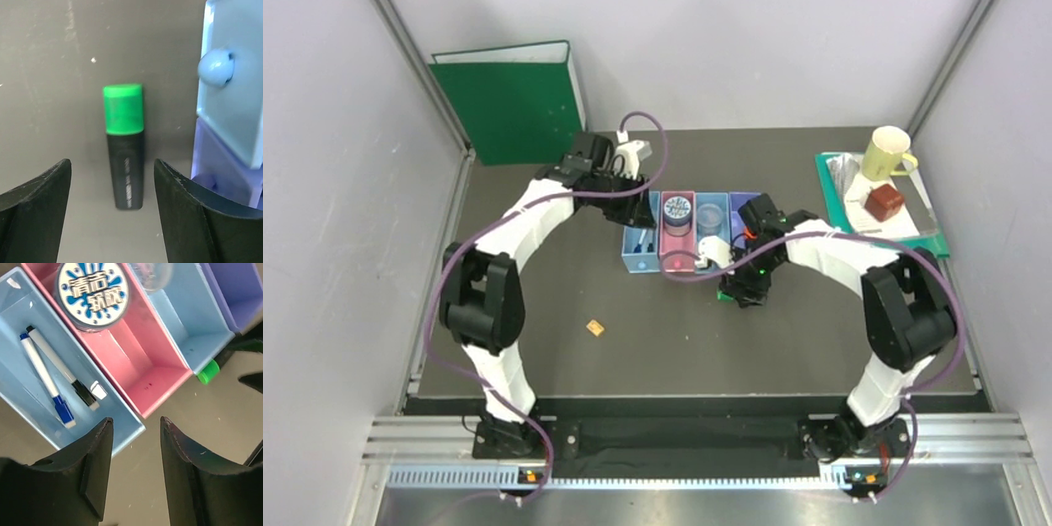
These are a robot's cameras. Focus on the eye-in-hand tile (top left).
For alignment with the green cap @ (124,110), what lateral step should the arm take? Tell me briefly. Probably 0.9 cm right.
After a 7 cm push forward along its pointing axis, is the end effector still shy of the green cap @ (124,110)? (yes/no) No.
